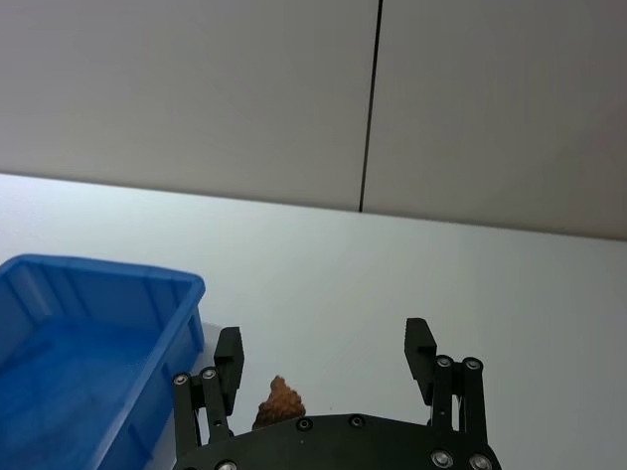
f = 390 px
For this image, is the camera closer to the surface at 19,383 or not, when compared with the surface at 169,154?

yes

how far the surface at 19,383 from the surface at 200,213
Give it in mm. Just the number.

274

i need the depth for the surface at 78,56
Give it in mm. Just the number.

486

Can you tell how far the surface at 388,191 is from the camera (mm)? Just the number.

522

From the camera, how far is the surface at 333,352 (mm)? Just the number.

353

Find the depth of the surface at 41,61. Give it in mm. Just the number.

498

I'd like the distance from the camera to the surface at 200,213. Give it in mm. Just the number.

528

